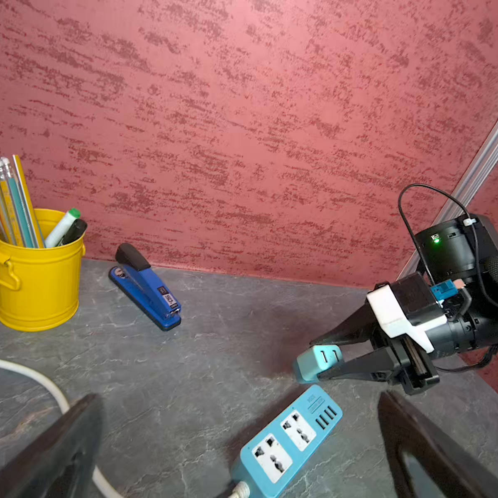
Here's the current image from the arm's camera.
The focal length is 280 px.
1. Name the side of the blue stapler where the power strip is, right or left. Format: JSON
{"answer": "right"}
2. Does reaching the teal charger block at (319, 358) with the camera take a longer move than reaching the blue stapler? Format: JSON
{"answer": "no"}
3. Reading the image line by line, starting at the top like a page of text, which of the power strip or the blue stapler comes later? Format: JSON
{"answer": "the power strip"}
4. Turning the image 90 degrees clockwise, in which half would the blue stapler land, bottom or top? Format: JSON
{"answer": "top"}
